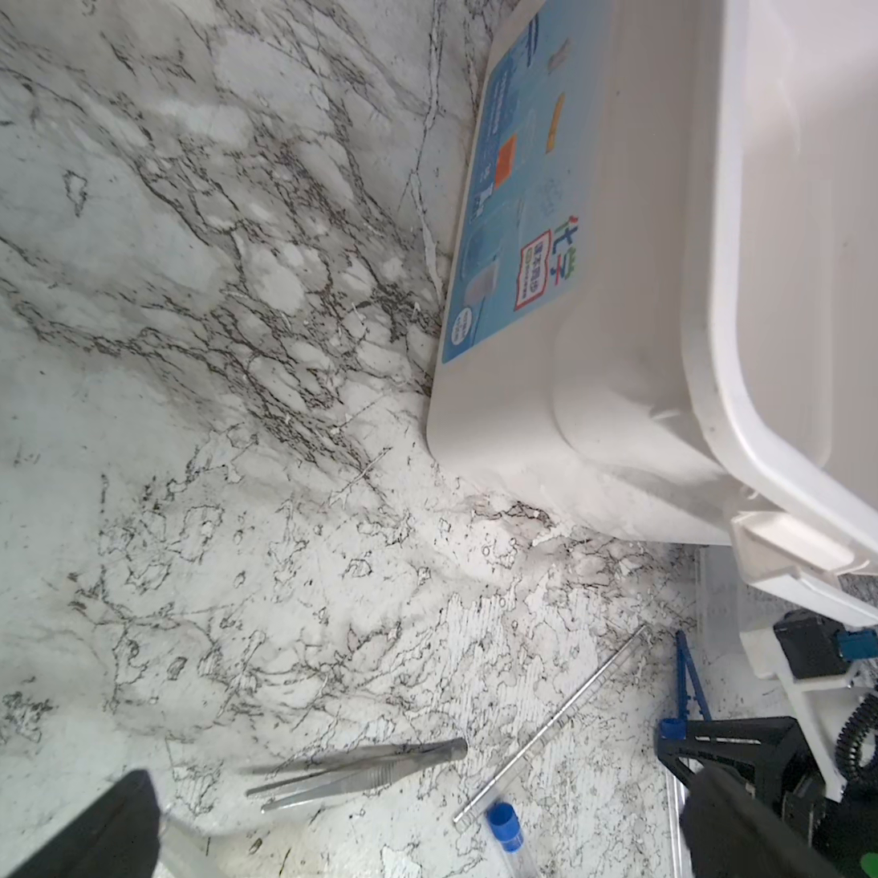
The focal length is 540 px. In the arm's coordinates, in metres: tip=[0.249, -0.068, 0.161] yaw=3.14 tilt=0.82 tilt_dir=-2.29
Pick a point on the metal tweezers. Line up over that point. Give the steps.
Metal tweezers: at (377, 770)
Where the gripper would land: (195, 669)
Error right in the image ~ 0.086 m
Error up in the image ~ -0.054 m
Image right, in the arm's axes = (cos(yaw), sin(yaw)) = (cos(3.14), sin(3.14)) = (-1.000, 0.002)
Image up, in the arm's axes = (-sin(yaw), cos(yaw)) = (-0.002, -1.000)
Move = error right * image right + error up * image up = 0.086 * (-1.000, 0.002) + (-0.054) * (-0.002, -1.000) = (-0.086, 0.054) m
Target = tip + move = (0.249, -0.068) + (-0.086, 0.054) = (0.163, -0.014) m
Distance to move = sqrt((-0.086)**2 + 0.054**2) = 0.102 m
Lined up already (within 0.02 m)? 0.102 >= 0.02, so no
